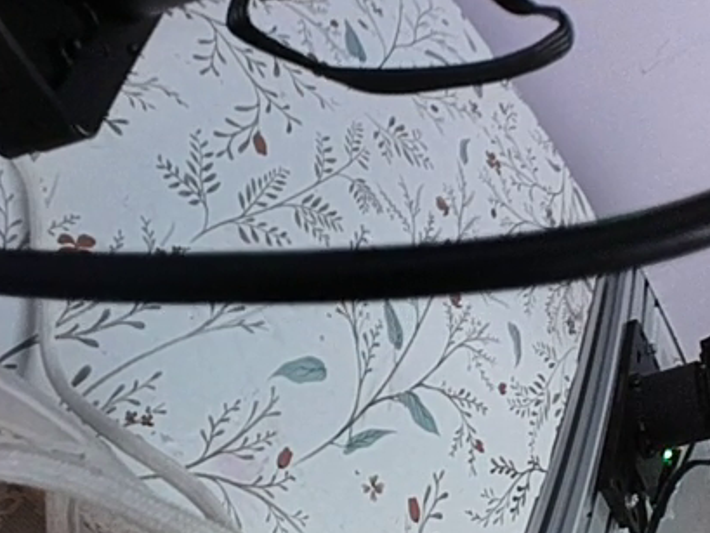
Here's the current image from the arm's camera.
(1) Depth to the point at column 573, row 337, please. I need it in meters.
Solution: Roughly 0.407 meters from the viewpoint.
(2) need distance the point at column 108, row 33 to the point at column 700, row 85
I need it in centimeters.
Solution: I get 53.9 centimeters.
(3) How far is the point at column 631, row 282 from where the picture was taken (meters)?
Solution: That's 0.557 meters.
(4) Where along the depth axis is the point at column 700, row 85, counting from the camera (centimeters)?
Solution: Close to 47.9 centimeters.
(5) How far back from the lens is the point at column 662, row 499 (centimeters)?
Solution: Estimated at 40.4 centimeters.
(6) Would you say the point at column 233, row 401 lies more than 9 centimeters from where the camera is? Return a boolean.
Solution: True
